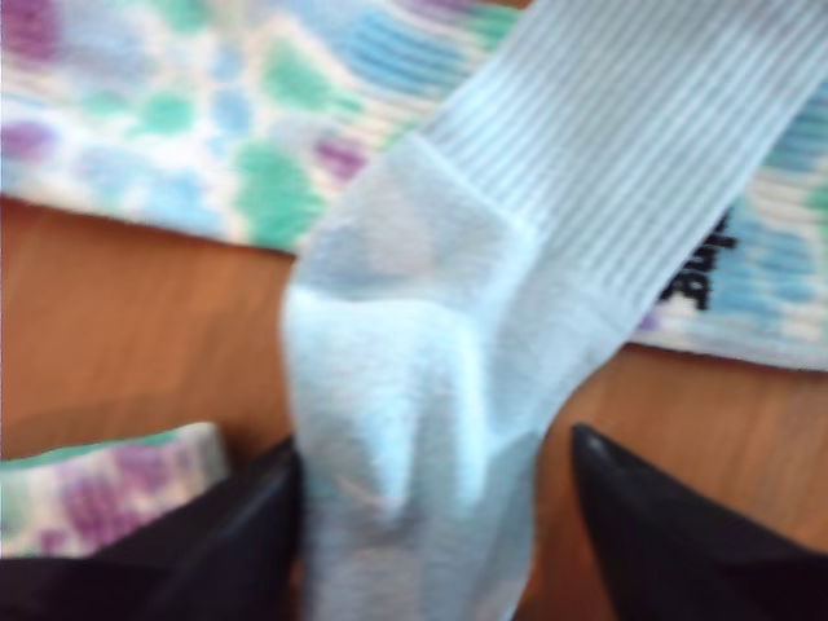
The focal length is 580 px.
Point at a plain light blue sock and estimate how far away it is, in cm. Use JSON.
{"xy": [440, 387], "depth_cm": 11.1}
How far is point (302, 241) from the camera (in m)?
0.138
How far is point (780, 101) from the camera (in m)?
0.129
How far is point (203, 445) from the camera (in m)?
0.128
